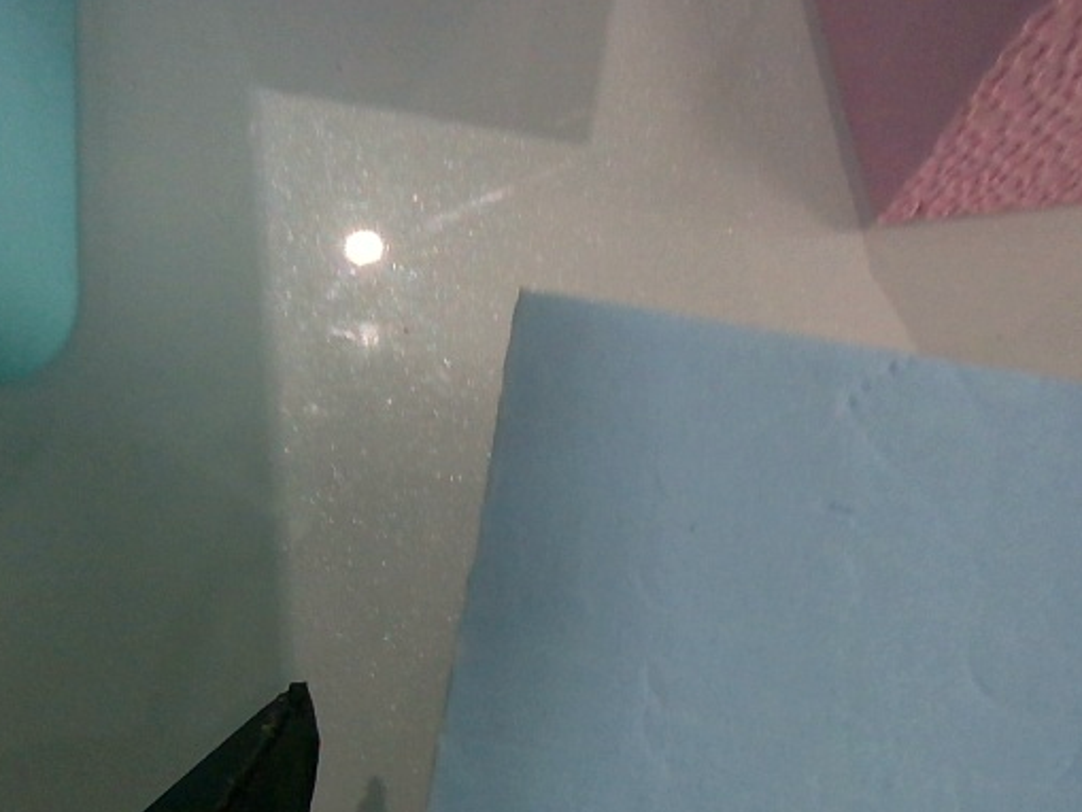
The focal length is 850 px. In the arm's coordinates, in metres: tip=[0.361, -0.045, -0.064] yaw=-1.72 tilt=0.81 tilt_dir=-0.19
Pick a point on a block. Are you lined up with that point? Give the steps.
Block: pixel (842, 677)
Where the gripper would land if it went straight down: (636, 677)
Offset right in the image ≈ 0.009 m
Offset up in the image ≈ -0.003 m
Image right, in the arm's axes = (cos(yaw), sin(yaw)) = (cos(-1.72), sin(-1.72)) = (-0.149, -0.989)
Image up, in the arm's axes = (-sin(yaw), cos(yaw)) = (0.989, -0.149)
Move = offset right × image right + offset up × image up = 0.009 × (-0.149, -0.989) + (-0.003) × (0.989, -0.149) = (-0.004, -0.008) m
Goal = tip + move = (0.361, -0.045) + (-0.004, -0.008) = (0.357, -0.053) m
Distance to move = √((-0.004)² + (-0.008)²) = 0.009 m
Lined up (within 0.02 m)? 0.009 < 0.02, so yes
